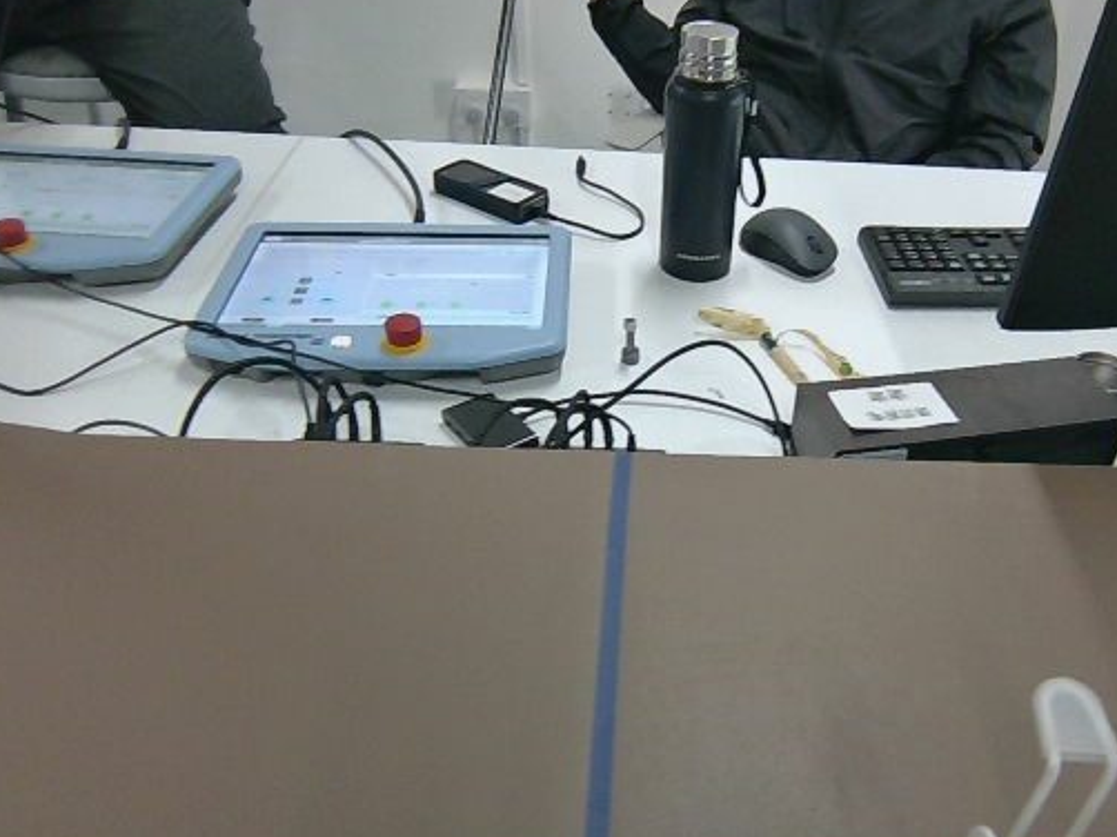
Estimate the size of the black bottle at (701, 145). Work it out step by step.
Real size ≈ 22.8 cm
Edges: (686, 279), (715, 22)
Size in the image = sqrt((715 - 686)^2 + (279 - 22)^2) = 259 px
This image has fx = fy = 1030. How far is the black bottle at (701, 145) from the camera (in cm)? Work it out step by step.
Distance = focal length * real size / size in the image = 1030 * 22.8 / 259 = 90.7 cm
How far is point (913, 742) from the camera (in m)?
0.46
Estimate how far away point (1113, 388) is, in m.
0.79
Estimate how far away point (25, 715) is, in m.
0.44
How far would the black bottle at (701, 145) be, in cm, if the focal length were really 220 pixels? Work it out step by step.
Distance = focal length * real size / size in the image = 220 * 22.8 / 259 = 19.4 cm
